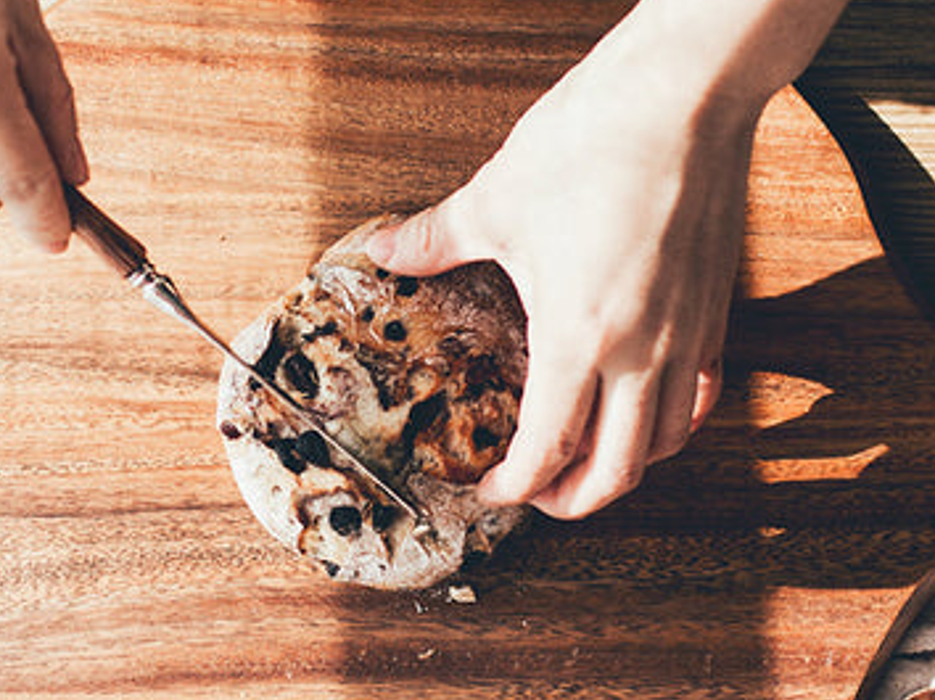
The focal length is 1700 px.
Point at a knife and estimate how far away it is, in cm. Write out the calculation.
Position in the image: (178, 307)
Edge pixels: (67, 202), (426, 524)
Size in pixels = √((426 − 67)² + (524 − 202)²) = 482 px
Actual size ≈ 14.1 cm
Depth = focal length × actual size / size in pixels = 1700 × 14.1 / 482 = 49.7 cm
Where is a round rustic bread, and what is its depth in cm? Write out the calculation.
Position in the image: (381, 413)
Edge pixels: (355, 582), (381, 220)
Size in pixels = √((381 − 355)² + (582 − 220)²) = 363 px
Actual size ≈ 12.1 cm
Depth = focal length × actual size / size in pixels = 1700 × 12.1 / 363 = 56.7 cm
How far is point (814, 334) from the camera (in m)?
0.619
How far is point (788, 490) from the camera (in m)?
0.609
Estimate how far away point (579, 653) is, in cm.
59.4
